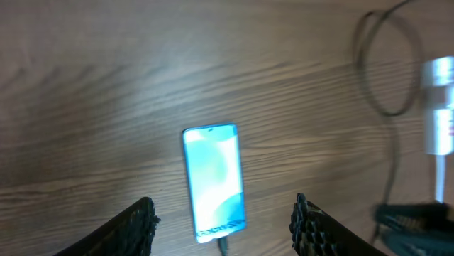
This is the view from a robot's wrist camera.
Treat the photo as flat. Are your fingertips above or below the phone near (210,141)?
below

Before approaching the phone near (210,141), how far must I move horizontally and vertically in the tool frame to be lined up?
left 2.3 cm, then down 7.8 cm

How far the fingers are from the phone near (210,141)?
21.4 cm

